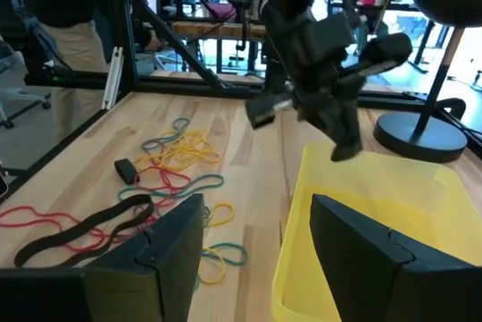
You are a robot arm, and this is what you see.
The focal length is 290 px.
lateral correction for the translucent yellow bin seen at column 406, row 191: Right
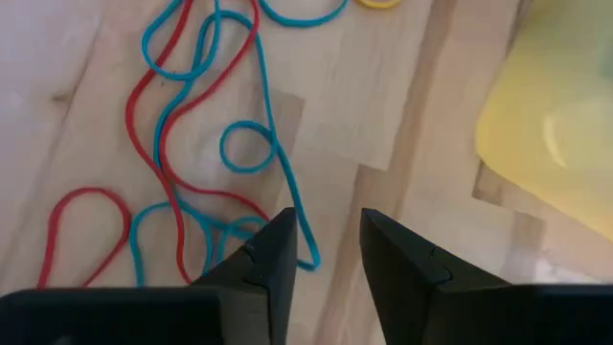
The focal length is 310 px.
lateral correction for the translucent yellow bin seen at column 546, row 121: Right
